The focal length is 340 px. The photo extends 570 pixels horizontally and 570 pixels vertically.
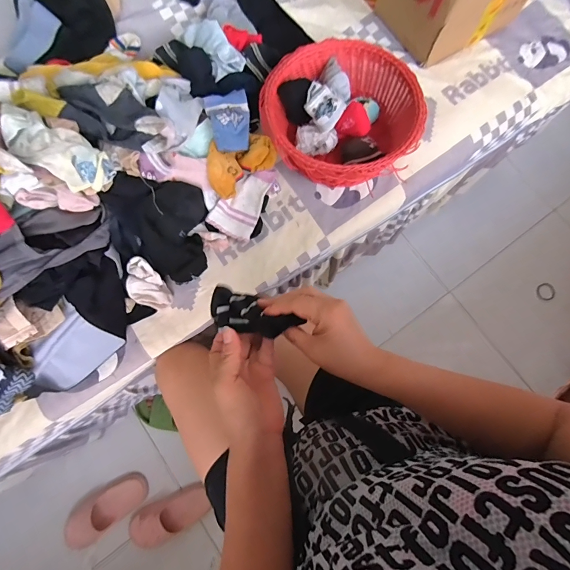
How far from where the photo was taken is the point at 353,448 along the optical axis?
387 millimetres

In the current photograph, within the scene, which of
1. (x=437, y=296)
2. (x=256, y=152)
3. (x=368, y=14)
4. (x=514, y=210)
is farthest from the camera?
(x=514, y=210)

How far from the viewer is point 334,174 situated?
560 millimetres

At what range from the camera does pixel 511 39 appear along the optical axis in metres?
0.734

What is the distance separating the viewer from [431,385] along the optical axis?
352 millimetres

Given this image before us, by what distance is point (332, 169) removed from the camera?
21.89 inches

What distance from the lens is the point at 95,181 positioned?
0.471m

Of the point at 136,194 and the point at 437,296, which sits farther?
the point at 437,296

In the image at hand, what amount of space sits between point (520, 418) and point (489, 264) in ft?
2.924

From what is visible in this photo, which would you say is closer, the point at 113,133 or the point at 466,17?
the point at 113,133

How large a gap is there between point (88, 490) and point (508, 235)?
1.590 m

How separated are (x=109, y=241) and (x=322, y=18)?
0.661 metres

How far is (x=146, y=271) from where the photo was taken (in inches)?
21.66

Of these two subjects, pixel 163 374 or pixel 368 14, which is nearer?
pixel 163 374

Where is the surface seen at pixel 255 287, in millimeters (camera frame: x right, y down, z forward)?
(-54, 5, 618)

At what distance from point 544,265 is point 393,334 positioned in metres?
0.547

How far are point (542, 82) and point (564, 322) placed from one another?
0.735m

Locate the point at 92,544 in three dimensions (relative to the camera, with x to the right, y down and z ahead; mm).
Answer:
(-513, 692, 895)

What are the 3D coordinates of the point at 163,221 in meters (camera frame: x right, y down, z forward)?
(-0.193, -0.102, 0.534)

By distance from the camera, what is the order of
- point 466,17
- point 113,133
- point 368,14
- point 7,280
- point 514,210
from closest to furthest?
point 7,280 < point 113,133 < point 466,17 < point 368,14 < point 514,210

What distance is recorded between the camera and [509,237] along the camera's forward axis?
124.1cm

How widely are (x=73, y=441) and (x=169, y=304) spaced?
48.5 cm

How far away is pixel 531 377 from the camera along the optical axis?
102.1 cm
